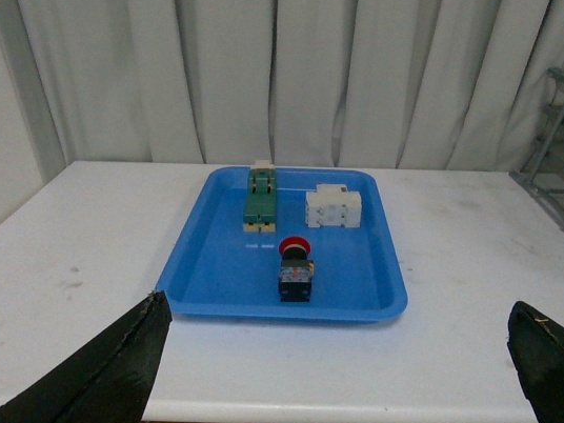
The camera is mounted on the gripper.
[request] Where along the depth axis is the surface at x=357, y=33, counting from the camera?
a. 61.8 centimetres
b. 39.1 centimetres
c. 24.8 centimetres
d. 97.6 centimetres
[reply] a.
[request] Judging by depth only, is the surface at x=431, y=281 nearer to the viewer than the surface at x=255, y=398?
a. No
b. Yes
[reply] a.
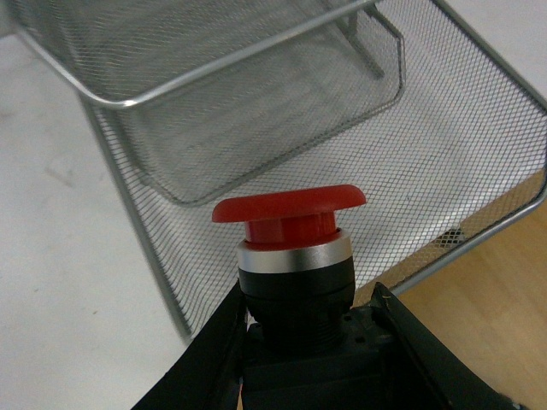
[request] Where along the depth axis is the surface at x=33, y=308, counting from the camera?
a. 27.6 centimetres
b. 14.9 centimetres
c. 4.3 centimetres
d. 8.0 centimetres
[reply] a.
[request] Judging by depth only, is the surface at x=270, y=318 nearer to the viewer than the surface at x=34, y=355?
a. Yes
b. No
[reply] a.
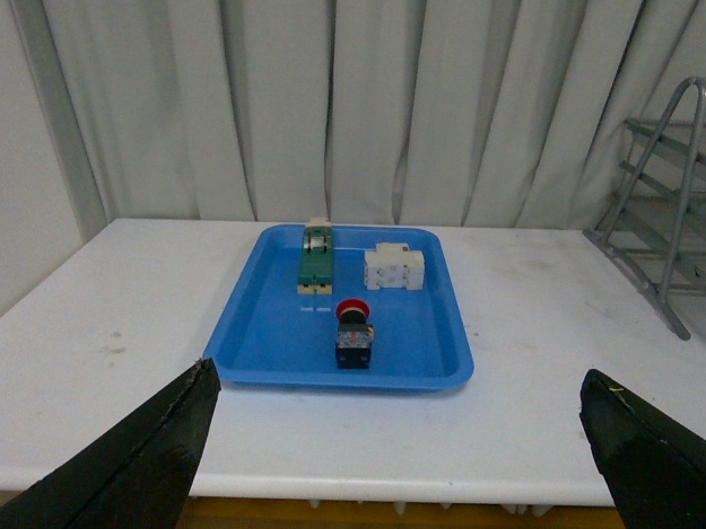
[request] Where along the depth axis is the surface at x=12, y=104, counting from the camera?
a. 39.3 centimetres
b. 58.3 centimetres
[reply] b.
